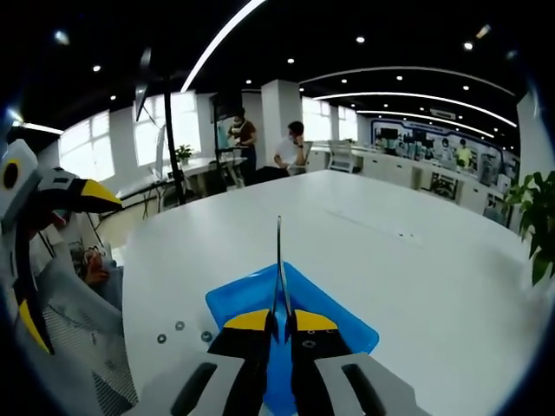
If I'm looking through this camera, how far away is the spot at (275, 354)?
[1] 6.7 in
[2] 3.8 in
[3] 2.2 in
1
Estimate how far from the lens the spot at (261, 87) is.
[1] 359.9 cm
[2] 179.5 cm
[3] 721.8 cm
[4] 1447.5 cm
1
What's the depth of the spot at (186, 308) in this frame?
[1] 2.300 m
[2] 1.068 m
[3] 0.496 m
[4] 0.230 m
4
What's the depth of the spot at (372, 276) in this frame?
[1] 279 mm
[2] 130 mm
1
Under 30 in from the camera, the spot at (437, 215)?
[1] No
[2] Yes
2
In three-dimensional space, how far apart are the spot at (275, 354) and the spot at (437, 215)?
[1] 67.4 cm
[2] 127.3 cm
1
